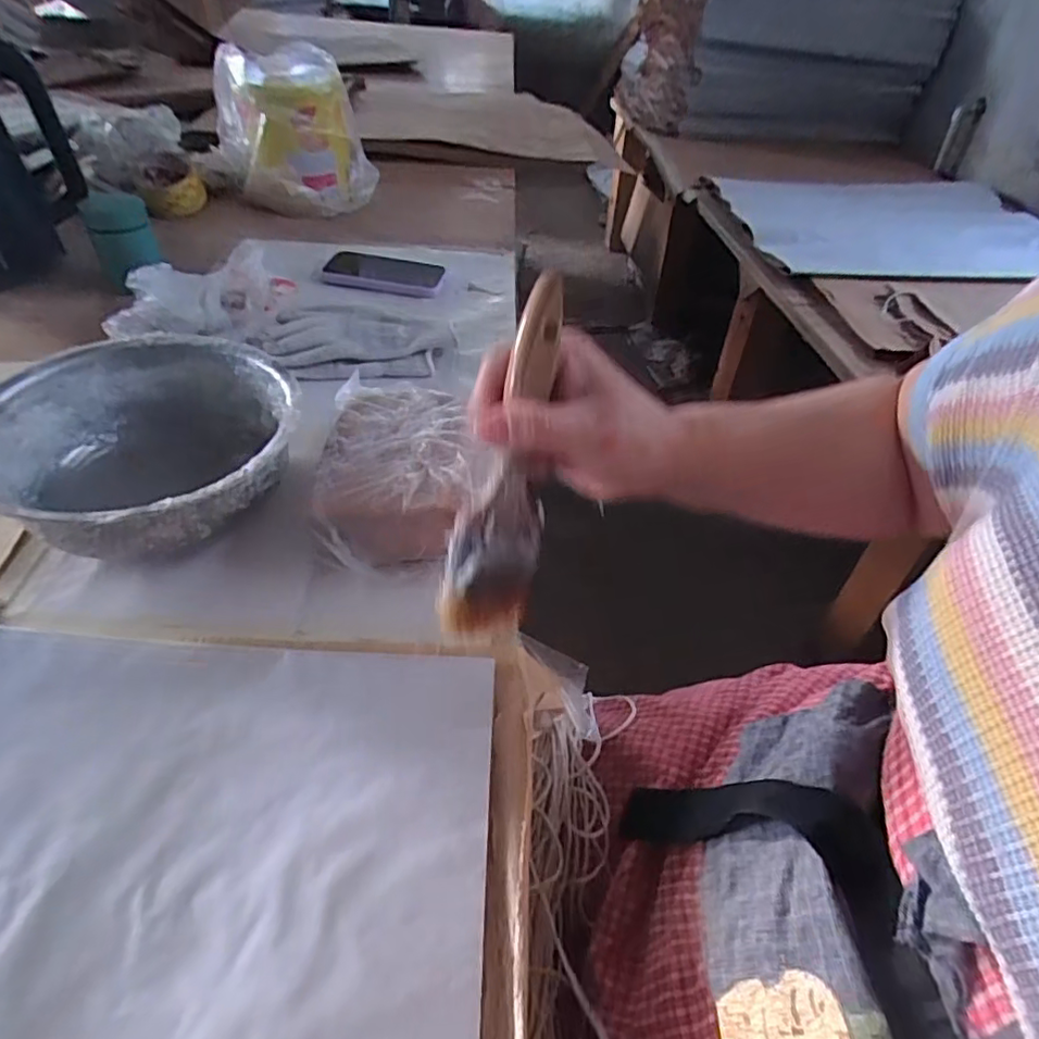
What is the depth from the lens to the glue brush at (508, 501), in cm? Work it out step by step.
Edges: (549, 271), (476, 632)
True size parallel to the image plane ≈ 17.6 cm
Apparent size = √((549 − 476)² + (632 − 271)²) = 368 px
Focal length ≈ 630 px
Depth = focal length × true size ÷ apparent size = 630 × 17.6 ÷ 368 = 30.1 cm
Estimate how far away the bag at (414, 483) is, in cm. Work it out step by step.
Edges: (403, 384), (403, 567)
True size parallel to the image plane ≈ 14.1 cm
Apparent size = 567 − 384 = 183 px
Depth = focal length × true size ÷ apparent size = 630 × 14.1 ÷ 183 = 48.5 cm
